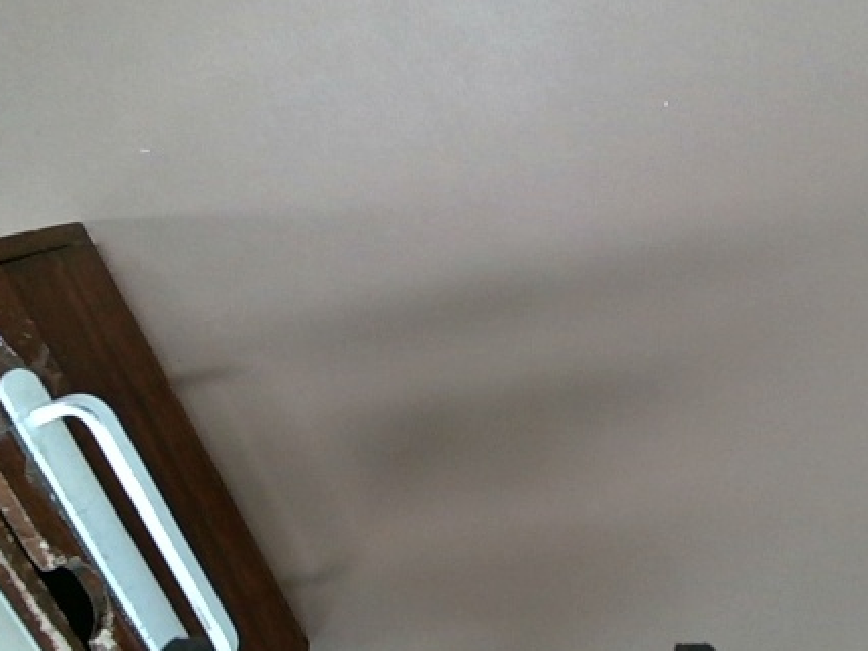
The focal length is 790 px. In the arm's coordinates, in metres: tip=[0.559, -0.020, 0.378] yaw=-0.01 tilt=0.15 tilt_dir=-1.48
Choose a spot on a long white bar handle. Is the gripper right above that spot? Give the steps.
Long white bar handle: at (53, 449)
Going straight down, the gripper lands at: (463, 264)
Offset right in the picture ≈ -0.201 m
Offset up in the picture ≈ -0.055 m
Picture right, in the arm's axes = (cos(yaw), sin(yaw)) = (cos(-0.01), sin(-0.01)) = (1.000, -0.010)
Picture up, in the arm's axes = (-sin(yaw), cos(yaw)) = (0.010, 1.000)
Move = offset right × picture right + offset up × picture up = -0.201 × (1.000, -0.010) + (-0.055) × (0.010, 1.000) = (-0.202, -0.053) m
New position = tip + move = (0.559, -0.020) + (-0.202, -0.053) = (0.357, -0.073) m
Length of the move = √((-0.202)² + (-0.053)²) = 0.209 m
Lined up (within 0.02 m)? 0.209 ≥ 0.02, so no
